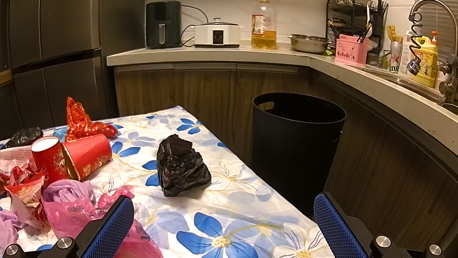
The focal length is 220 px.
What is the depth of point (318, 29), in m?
1.351
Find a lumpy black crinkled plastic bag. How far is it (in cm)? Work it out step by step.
Location: (181, 168)
Endpoints: (171, 135), (188, 188)
Span in pixels = sqrt((188 - 171)^2 + (188 - 135)^2) = 56 px
True span ≈ 7.7 cm
Depth = focal length * true span / span in pixels = 220 * 7.7 / 56 = 30.2 cm
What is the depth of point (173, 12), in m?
1.157
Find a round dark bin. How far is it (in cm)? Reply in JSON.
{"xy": [298, 132], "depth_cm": 40.0}
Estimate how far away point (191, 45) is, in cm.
132.6
